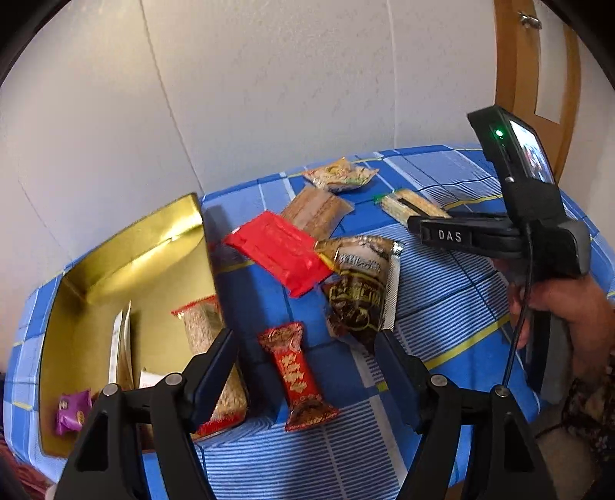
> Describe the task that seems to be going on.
Wrapped snacks seem to be being sorted or moved between the cloth and the gold-coloured container with a gripper.
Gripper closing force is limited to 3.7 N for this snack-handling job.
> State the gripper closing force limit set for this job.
3.7 N
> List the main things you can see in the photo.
Assorted wrapped snacks, a gold-coloured open container, a blue patterned cloth, black gripper jaws and a hand holding a black device marked DAS.
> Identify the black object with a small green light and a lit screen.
It is a hand-held device marked DAS, which looks like a gripper with a screen mounted on it.
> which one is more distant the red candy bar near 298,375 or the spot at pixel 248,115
The spot at pixel 248,115.
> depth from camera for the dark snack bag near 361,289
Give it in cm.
About 16.7 centimetres from the camera.
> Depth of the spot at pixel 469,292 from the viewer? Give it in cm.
Its depth is about 17.9 centimetres.
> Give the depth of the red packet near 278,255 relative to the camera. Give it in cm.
About 21.7 centimetres from the camera.
